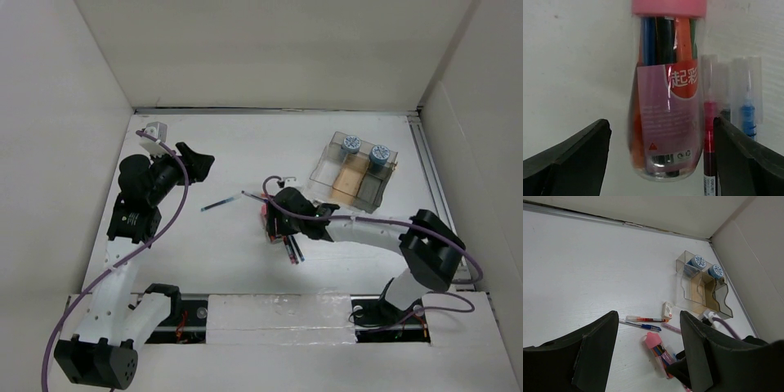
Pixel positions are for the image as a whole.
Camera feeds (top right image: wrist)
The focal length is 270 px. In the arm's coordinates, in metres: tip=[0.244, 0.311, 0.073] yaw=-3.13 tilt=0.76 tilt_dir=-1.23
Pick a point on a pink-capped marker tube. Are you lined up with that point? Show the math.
Pink-capped marker tube: at (668, 59)
Spot straight below the gripper: (661, 123)
Offset right in the picture ≈ 0.003 m
Offset up in the picture ≈ 0.034 m
Picture right, in the arm's axes = (cos(yaw), sin(yaw)) = (cos(-3.13), sin(-3.13)) = (-1.000, -0.012)
Picture up, in the arm's axes = (-sin(yaw), cos(yaw)) = (0.012, -1.000)
Move = offset right × picture right + offset up × picture up = 0.003 × (-1.000, -0.012) + 0.034 × (0.012, -1.000) = (-0.003, -0.034) m
New position = tip + move = (0.244, 0.311) + (-0.003, -0.034) = (0.241, 0.277) m
Length of the move = √((-0.003)² + (-0.034)²) = 0.034 m
Lined up (within 0.02 m)? 0.034 ≥ 0.02, so no
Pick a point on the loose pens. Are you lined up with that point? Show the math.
Loose pens: at (709, 155)
Spot straight below the gripper: (661, 123)
Offset right in the picture ≈ 0.023 m
Offset up in the picture ≈ -0.029 m
Picture right, in the arm's axes = (cos(yaw), sin(yaw)) = (cos(-3.13), sin(-3.13)) = (-1.000, -0.012)
Picture up, in the arm's axes = (-sin(yaw), cos(yaw)) = (0.012, -1.000)
Move = offset right × picture right + offset up × picture up = 0.023 × (-1.000, -0.012) + (-0.029) × (0.012, -1.000) = (-0.023, 0.029) m
New position = tip + move = (0.244, 0.311) + (-0.023, 0.029) = (0.221, 0.340) m
Length of the move = √((-0.023)² + 0.029²) = 0.037 m
Lined up (within 0.02 m)? 0.037 ≥ 0.02, so no
